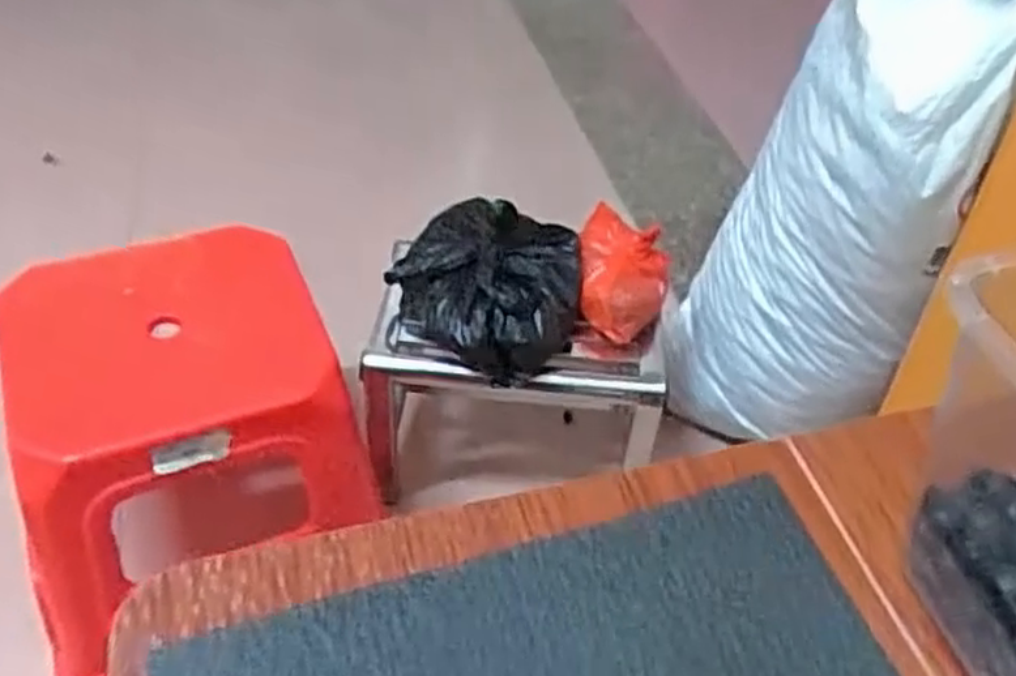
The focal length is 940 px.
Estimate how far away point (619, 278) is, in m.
0.943
